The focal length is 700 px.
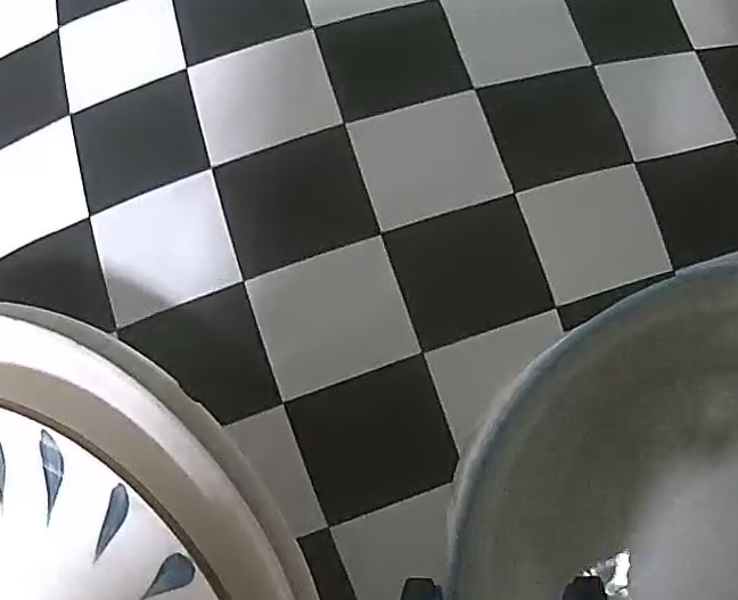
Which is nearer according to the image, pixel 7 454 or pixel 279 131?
pixel 7 454

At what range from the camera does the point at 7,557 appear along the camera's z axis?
6.94 inches

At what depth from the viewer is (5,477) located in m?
0.169

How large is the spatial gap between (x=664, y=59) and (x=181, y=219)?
0.172 metres

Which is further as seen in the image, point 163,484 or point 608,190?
point 608,190

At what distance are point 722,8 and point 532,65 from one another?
0.086 meters

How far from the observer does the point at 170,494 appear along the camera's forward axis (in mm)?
160

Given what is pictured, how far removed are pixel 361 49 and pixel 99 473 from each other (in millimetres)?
150

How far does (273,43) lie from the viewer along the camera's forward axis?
8.62 inches

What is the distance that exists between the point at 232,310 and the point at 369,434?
0.055 m

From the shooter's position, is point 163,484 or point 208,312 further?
point 208,312

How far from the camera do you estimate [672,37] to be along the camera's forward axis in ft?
0.735

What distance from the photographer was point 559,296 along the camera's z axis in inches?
8.22

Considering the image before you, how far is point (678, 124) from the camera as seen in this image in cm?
21.9

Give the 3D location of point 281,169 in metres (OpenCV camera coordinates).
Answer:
(-0.028, -0.041, 0.213)

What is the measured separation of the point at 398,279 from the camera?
8.22 inches

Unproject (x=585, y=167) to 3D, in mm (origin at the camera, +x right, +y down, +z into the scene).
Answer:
(68, -44, 215)

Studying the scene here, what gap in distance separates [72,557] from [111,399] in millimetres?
50

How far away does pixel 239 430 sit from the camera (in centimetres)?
20.2

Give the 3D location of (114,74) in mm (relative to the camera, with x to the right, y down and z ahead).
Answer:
(-88, -77, 217)

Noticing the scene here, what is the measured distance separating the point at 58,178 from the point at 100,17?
0.195 feet
